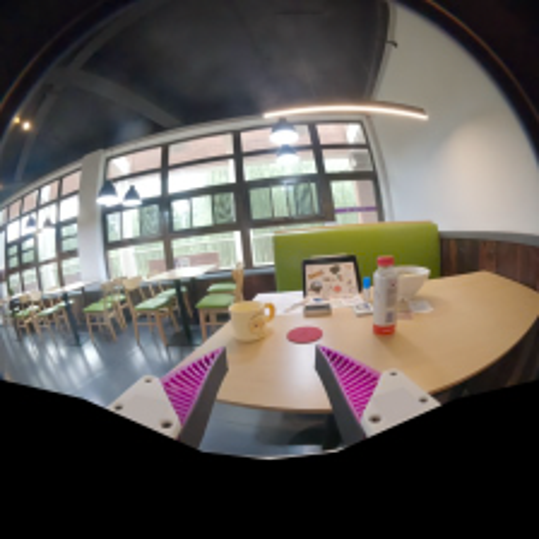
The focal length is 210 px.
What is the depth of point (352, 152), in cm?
283.1
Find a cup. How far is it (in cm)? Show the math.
Pixel: (249, 318)
Edges: (232, 321), (268, 321)
Size in the image = 268 - 232 = 36 px
Real size ≈ 8.8 cm
Distance = focal length · real size / size in the image = 210 · 8.8 / 36 = 51.3 cm
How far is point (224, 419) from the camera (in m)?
1.015
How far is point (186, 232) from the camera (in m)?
3.103
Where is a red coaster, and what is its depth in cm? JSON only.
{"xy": [306, 333], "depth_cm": 50.7}
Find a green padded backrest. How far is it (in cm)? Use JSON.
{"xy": [410, 244], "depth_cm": 121.2}
